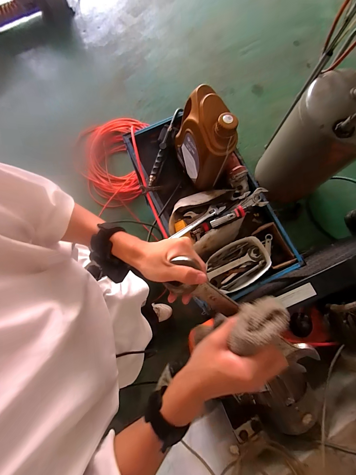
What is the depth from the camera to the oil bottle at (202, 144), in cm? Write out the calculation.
Edges: (220, 97), (192, 181)
Real span across the view ≈ 27.0 cm
Apparent span = sqrt((220 - 192)^2 + (181 - 97)^2) = 89 px
Focal length ≈ 220 px
Depth = focal length * real span / apparent span = 220 * 27.0 / 89 = 66.7 cm
